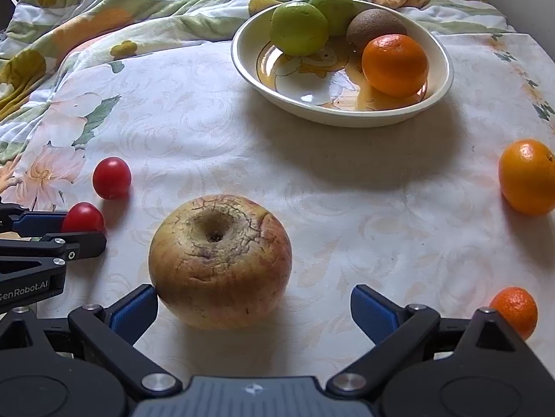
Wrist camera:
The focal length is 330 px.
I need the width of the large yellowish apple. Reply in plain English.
Edge to edge, the large yellowish apple spans 6.5 centimetres.

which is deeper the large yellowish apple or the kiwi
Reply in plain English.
Between the large yellowish apple and the kiwi, the object deeper in the scene is the kiwi.

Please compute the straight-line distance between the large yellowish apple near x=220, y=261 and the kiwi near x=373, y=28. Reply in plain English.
The vector from the large yellowish apple to the kiwi has a length of 24.5 centimetres.

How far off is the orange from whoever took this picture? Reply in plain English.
The estimated depth of the orange from the camera is 21.0 centimetres.

